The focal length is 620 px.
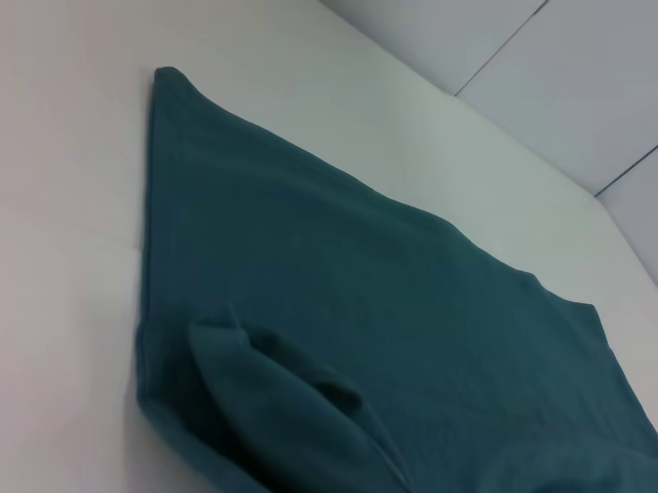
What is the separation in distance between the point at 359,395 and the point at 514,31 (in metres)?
0.691

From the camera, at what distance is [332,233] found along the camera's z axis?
44.6 centimetres

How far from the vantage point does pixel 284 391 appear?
0.956 ft

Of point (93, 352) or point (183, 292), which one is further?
point (183, 292)

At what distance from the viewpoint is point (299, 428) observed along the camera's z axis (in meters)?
0.290

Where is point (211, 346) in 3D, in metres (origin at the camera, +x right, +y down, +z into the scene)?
(-0.051, 0.045, 0.291)

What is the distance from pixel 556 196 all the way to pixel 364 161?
486 mm

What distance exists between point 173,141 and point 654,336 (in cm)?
68.7

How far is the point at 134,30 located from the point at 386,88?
0.359 metres

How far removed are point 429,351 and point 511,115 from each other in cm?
64.5

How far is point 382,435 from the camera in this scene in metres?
0.342

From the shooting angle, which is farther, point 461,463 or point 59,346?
point 461,463

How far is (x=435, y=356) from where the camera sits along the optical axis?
0.431 meters

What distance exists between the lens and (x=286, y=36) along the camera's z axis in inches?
25.37

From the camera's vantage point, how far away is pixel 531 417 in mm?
460

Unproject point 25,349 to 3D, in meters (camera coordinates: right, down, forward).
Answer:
(-0.115, 0.039, 0.245)

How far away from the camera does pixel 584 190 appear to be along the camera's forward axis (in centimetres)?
109.5

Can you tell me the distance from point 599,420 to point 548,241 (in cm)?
29.2

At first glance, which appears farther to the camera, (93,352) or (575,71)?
(575,71)

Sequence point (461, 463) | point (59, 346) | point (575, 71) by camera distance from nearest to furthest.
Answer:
point (59, 346), point (461, 463), point (575, 71)

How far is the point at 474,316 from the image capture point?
1.664 feet

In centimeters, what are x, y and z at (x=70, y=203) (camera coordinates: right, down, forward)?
(-12.4, -2.3, 31.0)

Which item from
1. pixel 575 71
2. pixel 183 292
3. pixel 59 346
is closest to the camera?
pixel 59 346
